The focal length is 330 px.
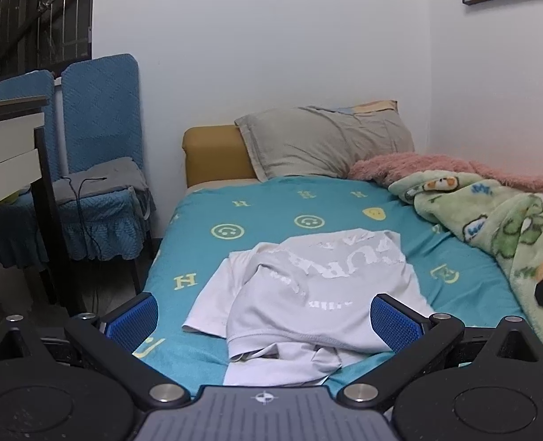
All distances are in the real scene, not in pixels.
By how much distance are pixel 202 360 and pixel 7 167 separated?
548mm

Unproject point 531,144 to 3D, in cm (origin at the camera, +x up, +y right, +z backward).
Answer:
(24.5, 85.1, -81.0)

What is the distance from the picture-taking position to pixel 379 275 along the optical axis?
479 mm

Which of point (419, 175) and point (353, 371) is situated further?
point (419, 175)

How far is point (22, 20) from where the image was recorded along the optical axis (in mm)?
1056

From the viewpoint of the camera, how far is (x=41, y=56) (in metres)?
1.170

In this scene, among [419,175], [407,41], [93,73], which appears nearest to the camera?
[419,175]

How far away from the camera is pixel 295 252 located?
0.558 metres

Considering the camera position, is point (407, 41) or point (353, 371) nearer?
point (353, 371)

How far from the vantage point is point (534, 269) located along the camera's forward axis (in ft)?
1.508

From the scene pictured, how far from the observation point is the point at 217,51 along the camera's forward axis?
3.975 feet

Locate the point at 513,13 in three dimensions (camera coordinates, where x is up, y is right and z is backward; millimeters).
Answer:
(703, 834, -729)

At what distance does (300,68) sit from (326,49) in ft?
0.468

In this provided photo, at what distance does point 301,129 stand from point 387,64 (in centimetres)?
57.0

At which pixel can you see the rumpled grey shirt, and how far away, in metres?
(320, 298), 0.457 metres

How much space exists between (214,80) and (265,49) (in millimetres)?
247

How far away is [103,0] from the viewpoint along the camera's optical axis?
105.5 cm

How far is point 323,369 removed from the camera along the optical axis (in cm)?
35.0

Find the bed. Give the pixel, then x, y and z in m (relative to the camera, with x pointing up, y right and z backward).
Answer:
(262, 209), at (0.030, -0.025, -0.889)
